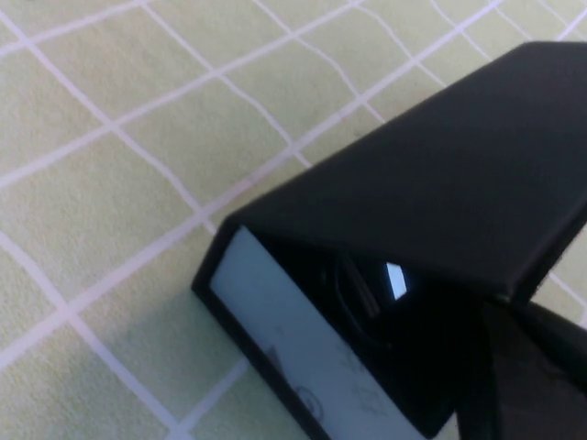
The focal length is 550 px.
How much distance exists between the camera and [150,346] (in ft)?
0.455

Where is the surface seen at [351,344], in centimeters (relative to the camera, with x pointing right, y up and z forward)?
(1.4, -2.6, 12.2)

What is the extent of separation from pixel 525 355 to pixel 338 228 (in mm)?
47

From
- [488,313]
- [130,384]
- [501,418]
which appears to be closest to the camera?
[501,418]

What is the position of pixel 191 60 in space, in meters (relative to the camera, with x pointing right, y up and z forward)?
(-0.035, 0.060, 0.199)

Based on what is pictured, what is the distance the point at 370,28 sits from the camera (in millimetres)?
252

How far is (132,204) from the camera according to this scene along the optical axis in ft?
0.519

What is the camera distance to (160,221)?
6.26 inches

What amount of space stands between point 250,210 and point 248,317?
28 mm

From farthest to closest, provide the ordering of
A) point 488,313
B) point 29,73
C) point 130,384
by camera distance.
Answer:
point 29,73
point 130,384
point 488,313

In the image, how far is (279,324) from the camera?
0.437ft

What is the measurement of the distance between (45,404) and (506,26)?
0.289 meters

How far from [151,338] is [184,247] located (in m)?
0.029

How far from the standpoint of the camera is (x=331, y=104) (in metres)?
0.214

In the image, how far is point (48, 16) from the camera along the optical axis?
0.605ft

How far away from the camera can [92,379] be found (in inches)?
5.12

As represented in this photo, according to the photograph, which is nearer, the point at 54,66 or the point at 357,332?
the point at 357,332

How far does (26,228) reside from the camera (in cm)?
14.3

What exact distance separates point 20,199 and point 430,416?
115mm

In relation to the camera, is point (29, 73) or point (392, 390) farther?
point (29, 73)

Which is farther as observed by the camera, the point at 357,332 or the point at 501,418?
the point at 357,332

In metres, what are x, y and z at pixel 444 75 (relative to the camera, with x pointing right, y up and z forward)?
(0.071, 0.070, 0.258)

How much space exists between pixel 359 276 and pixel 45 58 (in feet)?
0.400
